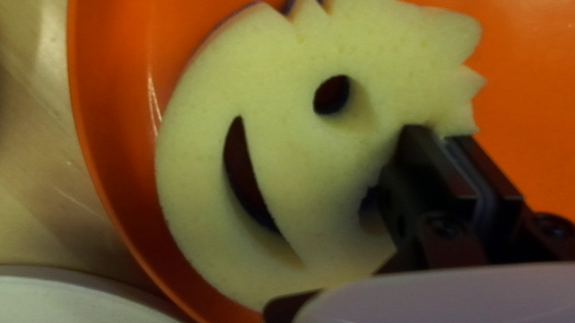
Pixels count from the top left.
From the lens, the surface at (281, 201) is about sixteen centimetres away.
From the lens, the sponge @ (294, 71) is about fifteen centimetres away.
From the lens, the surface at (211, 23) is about seventeen centimetres away.
